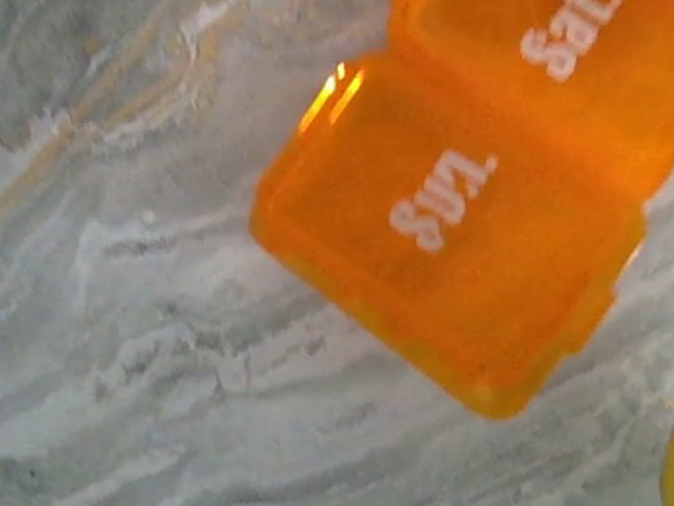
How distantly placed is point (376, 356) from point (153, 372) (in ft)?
0.114

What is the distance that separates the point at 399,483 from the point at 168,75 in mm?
72

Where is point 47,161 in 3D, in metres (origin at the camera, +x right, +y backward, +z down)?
(-0.046, -0.117, -0.014)

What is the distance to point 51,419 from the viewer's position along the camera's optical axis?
0.398 feet

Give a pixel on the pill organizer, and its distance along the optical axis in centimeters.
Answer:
[505,215], 9.4 centimeters

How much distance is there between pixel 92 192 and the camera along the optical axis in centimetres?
11.8

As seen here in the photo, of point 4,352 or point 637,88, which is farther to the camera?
point 4,352

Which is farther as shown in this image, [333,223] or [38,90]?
[38,90]

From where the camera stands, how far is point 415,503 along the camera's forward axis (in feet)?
0.400

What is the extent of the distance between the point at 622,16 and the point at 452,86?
22 millimetres

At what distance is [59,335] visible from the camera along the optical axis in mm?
120

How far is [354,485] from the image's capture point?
122mm

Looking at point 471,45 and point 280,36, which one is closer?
point 471,45

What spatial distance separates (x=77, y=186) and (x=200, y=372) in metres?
0.035

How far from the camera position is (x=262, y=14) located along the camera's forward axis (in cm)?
11.4

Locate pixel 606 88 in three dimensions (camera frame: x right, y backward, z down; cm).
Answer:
(3.2, -9.4, -2.0)

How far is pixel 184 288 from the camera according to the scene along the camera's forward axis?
11.9cm

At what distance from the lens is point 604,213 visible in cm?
9.5
